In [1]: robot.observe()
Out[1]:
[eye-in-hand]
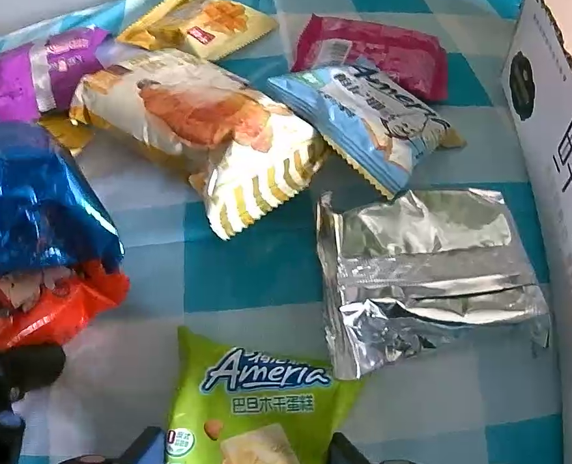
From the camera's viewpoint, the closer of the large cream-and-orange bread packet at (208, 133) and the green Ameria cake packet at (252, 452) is the green Ameria cake packet.
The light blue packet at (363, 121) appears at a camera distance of 7.4 inches.
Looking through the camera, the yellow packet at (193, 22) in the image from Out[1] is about 11.0 inches away.
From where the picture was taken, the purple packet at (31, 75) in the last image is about 9.1 inches away.
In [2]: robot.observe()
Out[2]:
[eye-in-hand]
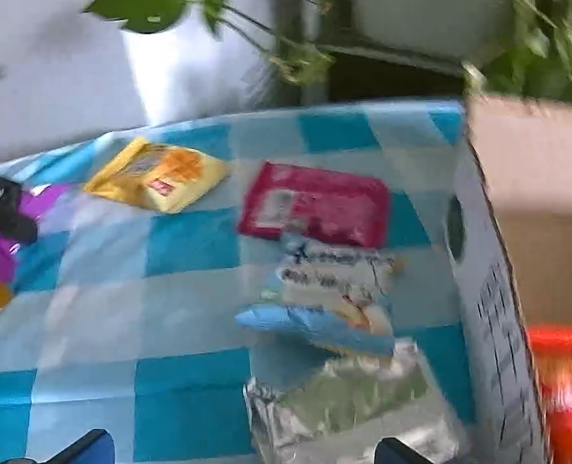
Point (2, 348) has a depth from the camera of 9.2 inches.
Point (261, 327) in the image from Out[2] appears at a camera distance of 8.4 inches.
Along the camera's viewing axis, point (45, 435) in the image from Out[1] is 6.4 inches out.
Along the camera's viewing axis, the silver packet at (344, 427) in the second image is 6.8 inches out.
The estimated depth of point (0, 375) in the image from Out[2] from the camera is 8.7 inches.
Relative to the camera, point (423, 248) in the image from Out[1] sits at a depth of 6.6 inches.
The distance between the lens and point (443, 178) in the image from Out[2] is 13.1 inches.
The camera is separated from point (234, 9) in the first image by 11.6 inches.
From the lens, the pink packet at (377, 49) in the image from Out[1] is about 10.4 inches away.
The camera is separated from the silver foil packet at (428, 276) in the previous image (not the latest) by 6.3 inches.
